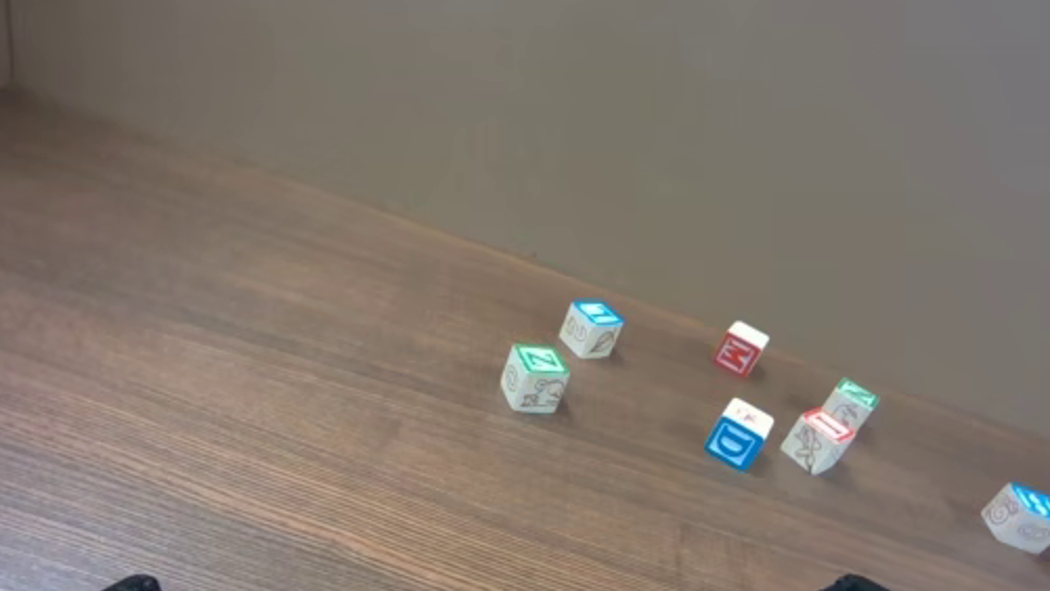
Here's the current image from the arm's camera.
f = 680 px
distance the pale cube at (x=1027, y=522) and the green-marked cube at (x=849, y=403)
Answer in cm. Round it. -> about 13 centimeters
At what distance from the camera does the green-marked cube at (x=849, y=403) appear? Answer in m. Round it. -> about 0.51 meters
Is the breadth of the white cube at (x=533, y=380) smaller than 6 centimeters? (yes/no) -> yes
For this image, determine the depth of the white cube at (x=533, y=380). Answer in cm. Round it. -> about 41 centimeters
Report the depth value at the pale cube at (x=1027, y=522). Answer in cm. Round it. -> about 45 centimeters
